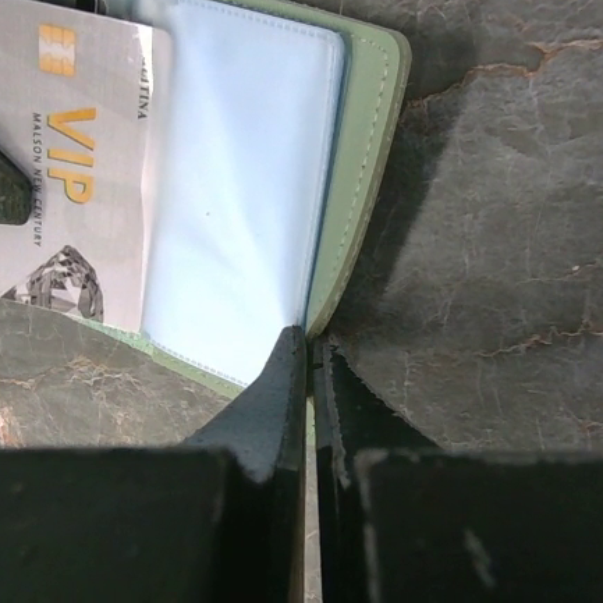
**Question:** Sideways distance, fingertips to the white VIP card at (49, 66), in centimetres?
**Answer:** left by 6.4

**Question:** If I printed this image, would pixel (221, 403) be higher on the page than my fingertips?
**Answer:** no

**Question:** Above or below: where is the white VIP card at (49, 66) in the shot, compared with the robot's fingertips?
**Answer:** above

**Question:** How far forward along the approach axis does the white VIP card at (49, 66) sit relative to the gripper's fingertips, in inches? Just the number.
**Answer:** 1.9

